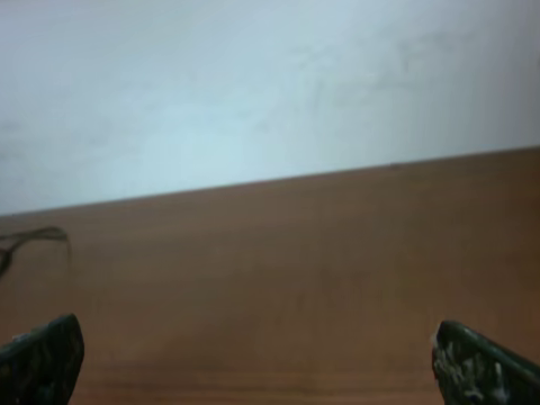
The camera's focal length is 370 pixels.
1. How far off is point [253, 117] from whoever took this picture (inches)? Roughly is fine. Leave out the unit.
24
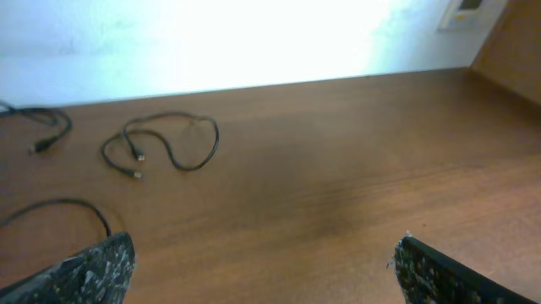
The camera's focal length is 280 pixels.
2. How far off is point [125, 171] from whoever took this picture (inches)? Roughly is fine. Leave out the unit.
19
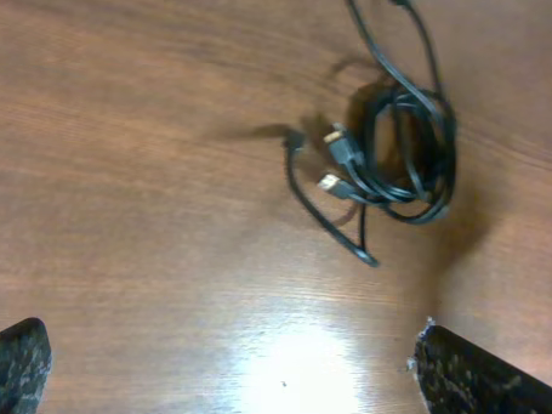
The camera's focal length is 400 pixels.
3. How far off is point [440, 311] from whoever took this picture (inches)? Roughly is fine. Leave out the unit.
16
